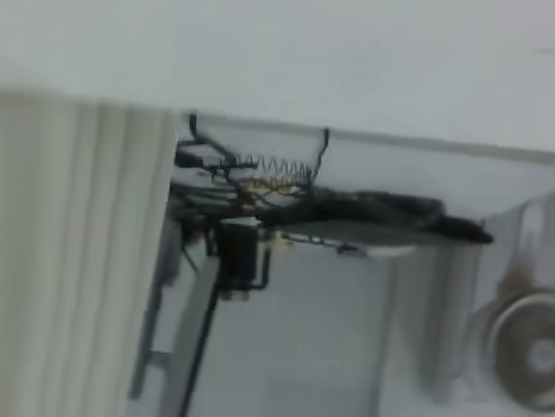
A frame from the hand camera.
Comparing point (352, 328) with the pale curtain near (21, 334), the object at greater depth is point (352, 328).
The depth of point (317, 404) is 2.25 meters.
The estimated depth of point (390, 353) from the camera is 2.26 meters.
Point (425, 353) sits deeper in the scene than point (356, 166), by 1.12 meters.
